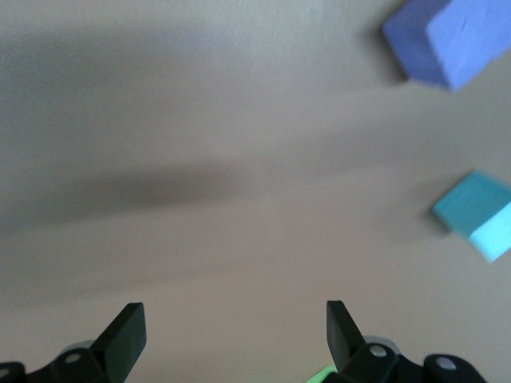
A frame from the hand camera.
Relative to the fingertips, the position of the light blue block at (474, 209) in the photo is higher.
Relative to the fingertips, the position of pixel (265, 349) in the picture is lower.
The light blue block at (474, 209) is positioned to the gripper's right.
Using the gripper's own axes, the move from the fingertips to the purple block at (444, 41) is 0.147 m to the right, 0.161 m up and 0.076 m forward.
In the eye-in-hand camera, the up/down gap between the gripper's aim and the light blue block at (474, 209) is 0.025 m up.
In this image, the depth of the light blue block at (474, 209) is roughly 0.317 m.
